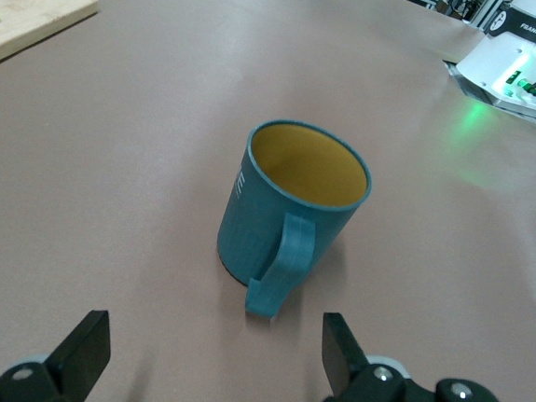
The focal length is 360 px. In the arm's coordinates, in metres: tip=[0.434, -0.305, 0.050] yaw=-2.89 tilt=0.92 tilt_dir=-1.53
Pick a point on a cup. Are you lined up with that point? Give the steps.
Cup: at (303, 182)
Going straight down, the gripper lands at: (195, 366)
Gap right in the image ≈ 0.065 m
Gap up in the image ≈ 0.120 m
Image right, in the arm's axes = (cos(yaw), sin(yaw)) = (cos(-2.89), sin(-2.89)) = (-0.969, -0.249)
Image up, in the arm's axes = (-sin(yaw), cos(yaw)) = (0.249, -0.969)
Move = gap right × image right + gap up × image up = 0.065 × (-0.969, -0.249) + 0.120 × (0.249, -0.969) = (-0.033, -0.132) m
Target = tip + move = (0.434, -0.305) + (-0.033, -0.132) = (0.401, -0.437) m
Length of the move = √((-0.033)² + (-0.132)²) = 0.136 m
Lined up (within 0.02 m)? 0.136 ≥ 0.02, so no
